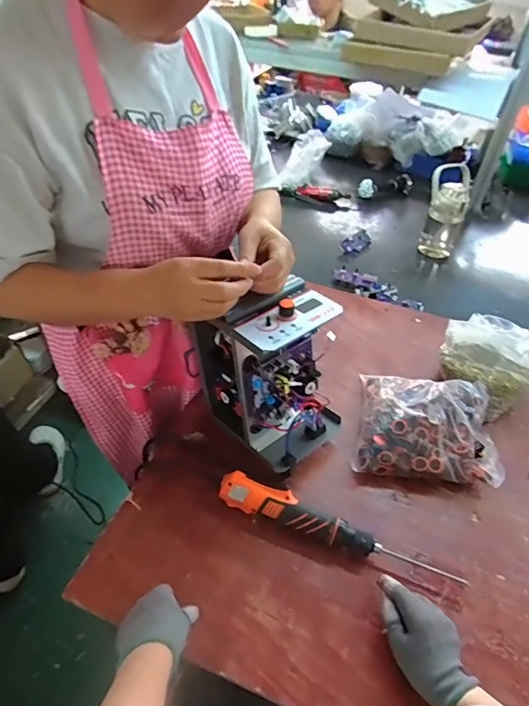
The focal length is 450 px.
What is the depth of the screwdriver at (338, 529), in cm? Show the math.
Edge pixels: (220, 482), (467, 581)
True span across the view: about 38.1 cm
Span in pixels = sqrt((467 - 220)^2 + (581 - 482)^2) = 266 px
Distance = focal length * true span / span in pixels = 450 * 38.1 / 266 = 64.5 cm
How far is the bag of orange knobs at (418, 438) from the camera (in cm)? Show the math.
Edge pixels: (351, 467), (504, 468)
True span across the view: about 26.0 cm
Span in pixels = sqrt((504 - 351)^2 + (468 - 467)^2) = 153 px
Distance = focal length * true span / span in pixels = 450 * 26.0 / 153 = 76.5 cm
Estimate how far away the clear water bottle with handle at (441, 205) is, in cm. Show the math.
Edge pixels: (455, 163), (436, 259)
True span across the view: about 27.7 cm
Span in pixels = sqrt((455 - 436)^2 + (259 - 163)^2) = 98 px
Distance = focal length * true span / span in pixels = 450 * 27.7 / 98 = 127.2 cm
